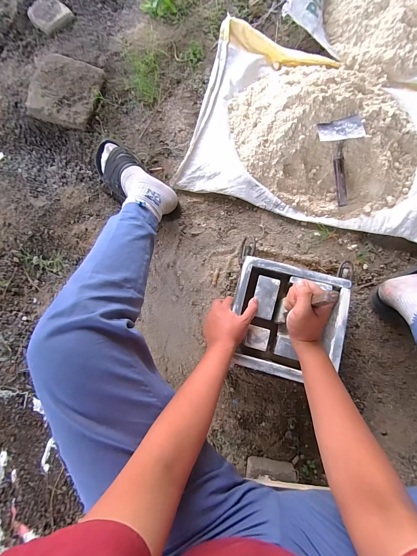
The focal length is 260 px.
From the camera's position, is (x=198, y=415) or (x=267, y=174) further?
(x=267, y=174)

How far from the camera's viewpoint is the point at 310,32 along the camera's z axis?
76.4 centimetres

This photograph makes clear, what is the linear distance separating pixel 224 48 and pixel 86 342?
91.7cm

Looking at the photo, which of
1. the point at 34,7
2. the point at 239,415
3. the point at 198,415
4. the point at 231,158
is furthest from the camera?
the point at 34,7

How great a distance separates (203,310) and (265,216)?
1.051 feet

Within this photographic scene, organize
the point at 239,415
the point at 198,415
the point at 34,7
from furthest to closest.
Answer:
the point at 34,7, the point at 239,415, the point at 198,415

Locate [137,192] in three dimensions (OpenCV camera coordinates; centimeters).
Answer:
(-17.2, -20.7, 62.0)

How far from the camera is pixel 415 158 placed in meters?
0.713

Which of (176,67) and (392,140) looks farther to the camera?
(176,67)

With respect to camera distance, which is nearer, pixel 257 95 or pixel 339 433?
pixel 339 433

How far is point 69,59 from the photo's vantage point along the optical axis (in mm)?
774

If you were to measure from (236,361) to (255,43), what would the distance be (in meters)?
0.910

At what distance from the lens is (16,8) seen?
2.893ft

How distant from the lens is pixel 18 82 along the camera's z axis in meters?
0.848

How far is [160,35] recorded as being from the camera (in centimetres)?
80.4

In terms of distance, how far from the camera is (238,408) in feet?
2.153

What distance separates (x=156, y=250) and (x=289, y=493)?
0.610m

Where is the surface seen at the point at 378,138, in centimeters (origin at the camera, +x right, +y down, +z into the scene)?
(44.5, -36.4, 66.8)

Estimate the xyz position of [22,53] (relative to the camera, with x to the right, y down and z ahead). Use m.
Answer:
(-0.641, -0.777, 0.883)

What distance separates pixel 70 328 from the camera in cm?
35.9

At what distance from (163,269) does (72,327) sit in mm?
391

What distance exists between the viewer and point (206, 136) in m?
0.756

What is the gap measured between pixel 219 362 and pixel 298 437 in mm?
358
